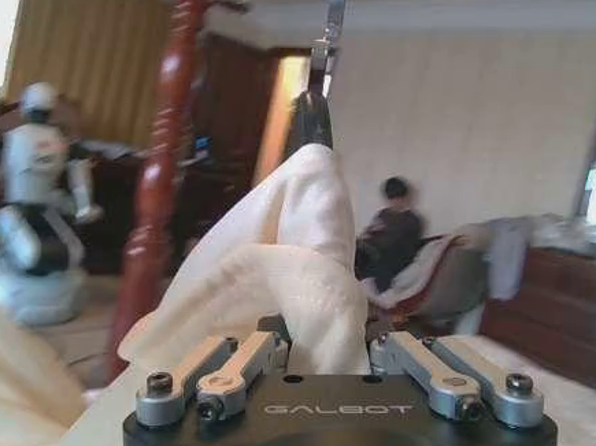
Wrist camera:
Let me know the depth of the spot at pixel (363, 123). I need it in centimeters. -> Approximately 463.2 cm.
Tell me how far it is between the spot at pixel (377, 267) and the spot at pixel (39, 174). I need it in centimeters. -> approx 214.1 cm
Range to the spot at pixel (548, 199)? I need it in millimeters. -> 3498 mm, roughly.
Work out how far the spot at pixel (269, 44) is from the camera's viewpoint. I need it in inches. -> It's roughly 215.2 in from the lens.
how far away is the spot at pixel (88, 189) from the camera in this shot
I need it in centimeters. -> Somewhere near 288.8 cm.
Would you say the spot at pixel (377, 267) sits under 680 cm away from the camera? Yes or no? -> Yes.
